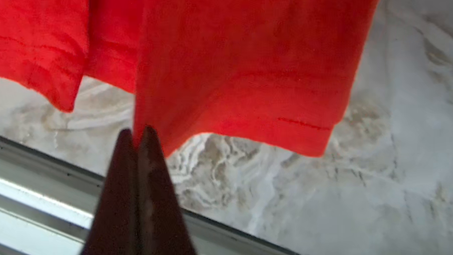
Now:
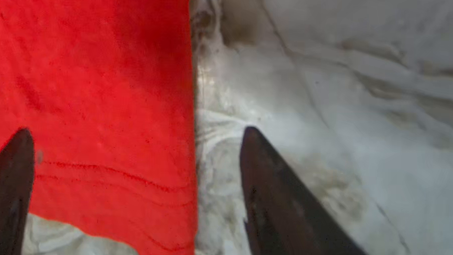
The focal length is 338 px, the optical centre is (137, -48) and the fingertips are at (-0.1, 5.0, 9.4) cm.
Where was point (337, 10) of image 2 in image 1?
out of view
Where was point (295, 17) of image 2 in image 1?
out of view
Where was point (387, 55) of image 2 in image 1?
[452, 33]
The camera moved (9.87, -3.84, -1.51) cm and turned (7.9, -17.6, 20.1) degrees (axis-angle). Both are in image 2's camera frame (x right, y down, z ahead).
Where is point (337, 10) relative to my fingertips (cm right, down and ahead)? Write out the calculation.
Match in image 1: out of view, so can't triangulate
Depth by eye ≈ 11.4 cm
Right of the camera ≈ 6.8 cm
Down from the camera ≈ 1.8 cm
From the fingertips = (right, down, depth) - fingertips = (6.8, 1.8, 11.4) - (-0.1, 5.0, 9.4) = (6.9, -3.2, 2.0) cm
Between the fingers? no
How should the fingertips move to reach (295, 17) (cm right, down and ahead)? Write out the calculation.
Match in image 1: out of view, so can't triangulate
Depth by eye ≈ 11.9 cm
Right of the camera ≈ 5.6 cm
Down from the camera ≈ 2.1 cm
From the fingertips = (right, down, depth) - fingertips = (5.6, 2.1, 11.9) - (-0.1, 5.0, 9.4) = (5.7, -2.9, 2.5) cm
Between the fingers? no
